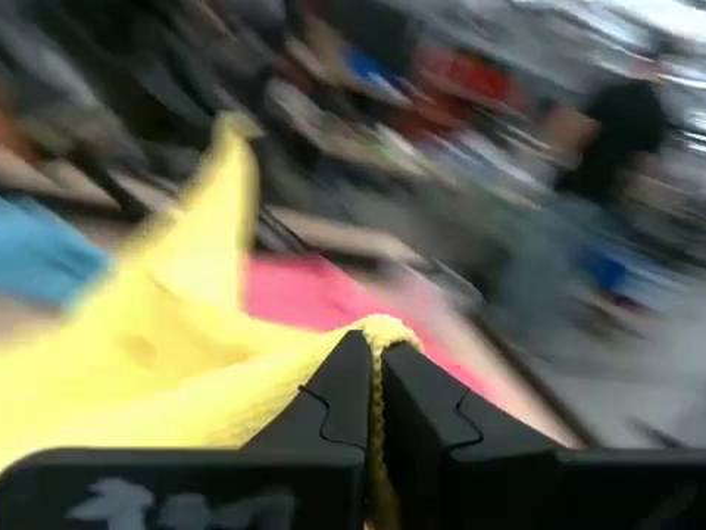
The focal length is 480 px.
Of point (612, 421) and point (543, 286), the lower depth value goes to point (612, 421).
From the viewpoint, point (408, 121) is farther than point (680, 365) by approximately 0.79 meters.
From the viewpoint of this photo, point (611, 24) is 3.78 meters away.
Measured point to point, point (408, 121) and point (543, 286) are 1.84 meters apart.
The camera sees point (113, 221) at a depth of 0.59 meters.
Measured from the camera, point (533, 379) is 0.62 meters away.
